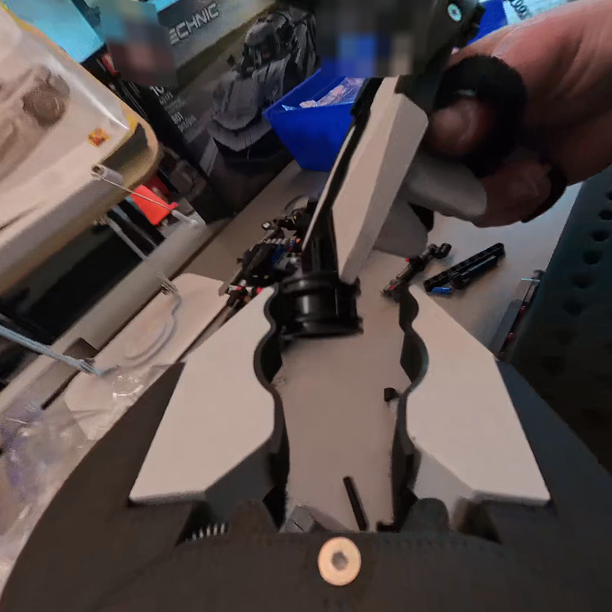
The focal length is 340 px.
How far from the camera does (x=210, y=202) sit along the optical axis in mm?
621

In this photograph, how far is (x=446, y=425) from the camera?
70 millimetres

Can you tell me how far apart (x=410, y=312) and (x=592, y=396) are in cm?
12.0

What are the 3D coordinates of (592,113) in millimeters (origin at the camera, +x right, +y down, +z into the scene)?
(132, -88, 148)

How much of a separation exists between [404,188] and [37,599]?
136 millimetres

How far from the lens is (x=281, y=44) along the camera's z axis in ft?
2.054

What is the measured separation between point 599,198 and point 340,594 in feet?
0.989

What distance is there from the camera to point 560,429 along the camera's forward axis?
0.217 ft

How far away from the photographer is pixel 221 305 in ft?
1.419

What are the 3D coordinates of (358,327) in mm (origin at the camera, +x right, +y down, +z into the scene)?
(20, 8, 122)

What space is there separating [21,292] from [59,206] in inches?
42.48

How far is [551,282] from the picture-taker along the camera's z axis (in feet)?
0.676

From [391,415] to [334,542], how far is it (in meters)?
0.189

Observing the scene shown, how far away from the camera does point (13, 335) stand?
37.7 centimetres

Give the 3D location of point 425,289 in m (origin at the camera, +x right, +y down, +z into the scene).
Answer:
(0.104, -0.014, 0.283)

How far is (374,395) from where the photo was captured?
242 mm

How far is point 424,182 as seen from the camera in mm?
128
